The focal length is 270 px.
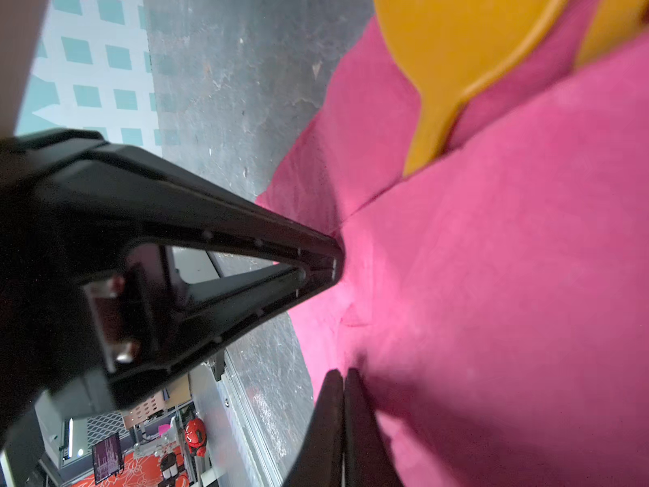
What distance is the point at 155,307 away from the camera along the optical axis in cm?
8.7

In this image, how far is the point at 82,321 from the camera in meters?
0.071

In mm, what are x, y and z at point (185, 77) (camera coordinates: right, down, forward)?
(-131, -148, 263)

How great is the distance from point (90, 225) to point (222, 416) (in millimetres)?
449

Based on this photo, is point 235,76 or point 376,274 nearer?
point 376,274

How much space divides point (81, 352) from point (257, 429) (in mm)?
241

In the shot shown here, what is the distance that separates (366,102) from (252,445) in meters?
0.333

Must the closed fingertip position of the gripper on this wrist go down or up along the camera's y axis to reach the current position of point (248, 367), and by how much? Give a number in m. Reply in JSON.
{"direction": "down", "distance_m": 0.058}

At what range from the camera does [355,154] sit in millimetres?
86

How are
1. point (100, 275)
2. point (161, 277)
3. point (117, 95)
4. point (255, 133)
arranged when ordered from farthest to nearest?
point (117, 95)
point (255, 133)
point (161, 277)
point (100, 275)

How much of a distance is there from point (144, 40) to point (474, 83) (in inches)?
23.88

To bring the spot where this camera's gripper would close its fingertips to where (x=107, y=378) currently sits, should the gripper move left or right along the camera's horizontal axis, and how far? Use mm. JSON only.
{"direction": "left", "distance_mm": 64}

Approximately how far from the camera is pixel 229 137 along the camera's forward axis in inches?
7.56

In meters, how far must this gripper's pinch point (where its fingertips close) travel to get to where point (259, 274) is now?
0.048

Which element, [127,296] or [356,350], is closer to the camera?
[127,296]

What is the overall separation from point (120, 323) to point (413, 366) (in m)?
0.082

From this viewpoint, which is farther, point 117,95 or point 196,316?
point 117,95

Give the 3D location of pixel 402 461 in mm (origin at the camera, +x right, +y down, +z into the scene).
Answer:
(23, 59, 79)

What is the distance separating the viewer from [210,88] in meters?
0.206

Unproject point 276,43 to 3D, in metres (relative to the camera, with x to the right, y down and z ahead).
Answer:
(-0.021, -0.084, 0.120)

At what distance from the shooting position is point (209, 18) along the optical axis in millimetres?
184

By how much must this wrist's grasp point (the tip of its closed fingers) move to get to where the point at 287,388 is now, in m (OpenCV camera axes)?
(-0.029, 0.042, 0.089)

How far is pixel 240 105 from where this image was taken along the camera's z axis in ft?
0.542

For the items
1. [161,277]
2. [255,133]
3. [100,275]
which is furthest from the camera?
[255,133]

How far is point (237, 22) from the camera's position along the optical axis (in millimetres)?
150

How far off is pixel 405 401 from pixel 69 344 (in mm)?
89

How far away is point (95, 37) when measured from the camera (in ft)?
1.436
